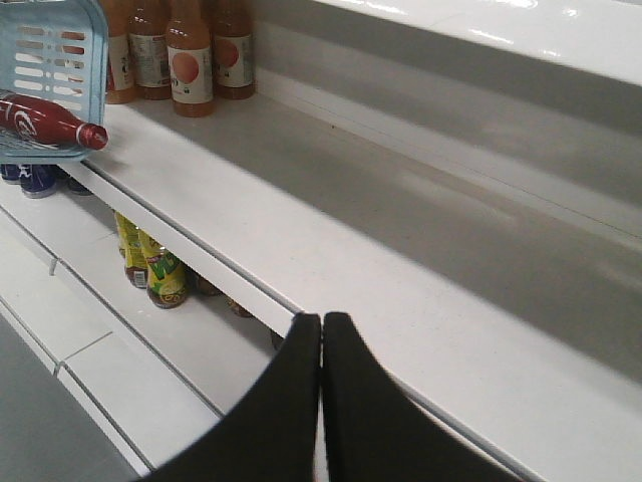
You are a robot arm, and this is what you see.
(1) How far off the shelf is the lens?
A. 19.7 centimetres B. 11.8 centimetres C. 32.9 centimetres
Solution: C
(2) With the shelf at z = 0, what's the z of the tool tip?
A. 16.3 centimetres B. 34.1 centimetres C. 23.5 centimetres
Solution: C
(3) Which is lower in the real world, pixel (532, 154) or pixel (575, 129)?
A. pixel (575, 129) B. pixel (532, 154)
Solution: B
